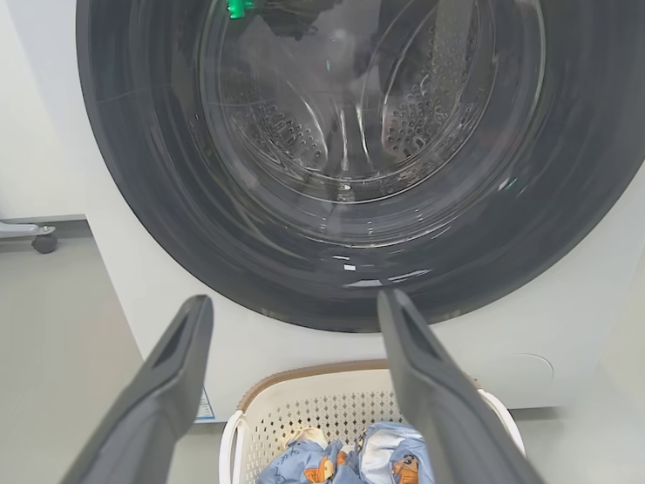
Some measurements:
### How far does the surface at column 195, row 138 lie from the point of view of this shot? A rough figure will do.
The camera is 40cm from the surface at column 195, row 138.

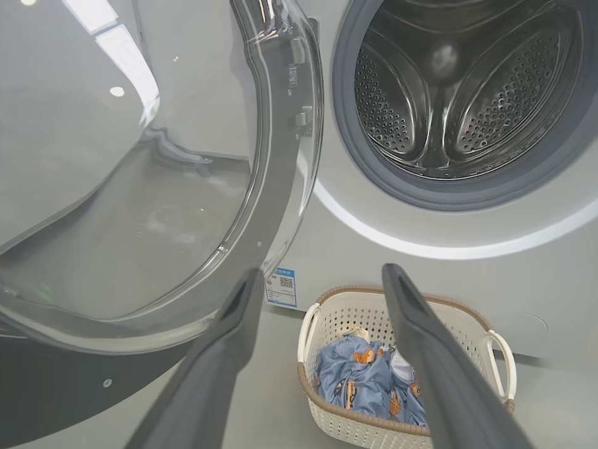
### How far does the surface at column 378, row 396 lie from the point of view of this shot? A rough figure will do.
The camera is 43cm from the surface at column 378, row 396.

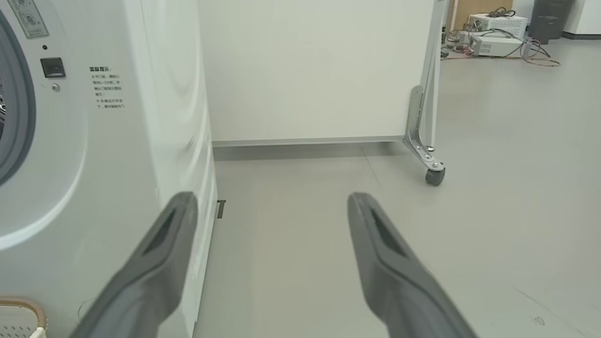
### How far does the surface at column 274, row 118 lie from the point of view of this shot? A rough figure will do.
The camera is 108cm from the surface at column 274, row 118.

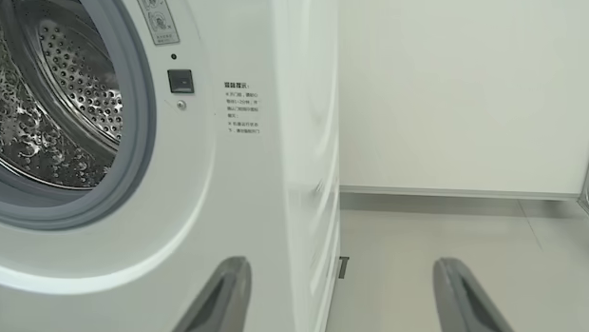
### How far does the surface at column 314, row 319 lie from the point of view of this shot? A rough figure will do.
The camera is 60cm from the surface at column 314, row 319.

